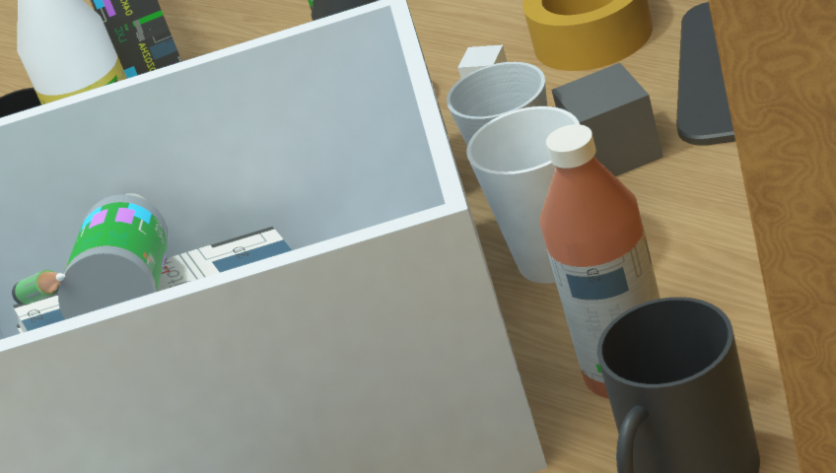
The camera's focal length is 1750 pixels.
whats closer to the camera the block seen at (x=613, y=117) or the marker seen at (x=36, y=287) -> The marker
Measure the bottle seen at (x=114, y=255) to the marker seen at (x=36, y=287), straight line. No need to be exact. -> About 0.06 m
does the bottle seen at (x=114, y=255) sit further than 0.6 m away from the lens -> Yes
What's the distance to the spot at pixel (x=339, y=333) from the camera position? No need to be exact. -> About 1.09 m
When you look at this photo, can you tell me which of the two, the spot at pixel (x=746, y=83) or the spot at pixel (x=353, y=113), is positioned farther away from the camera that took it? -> The spot at pixel (x=353, y=113)
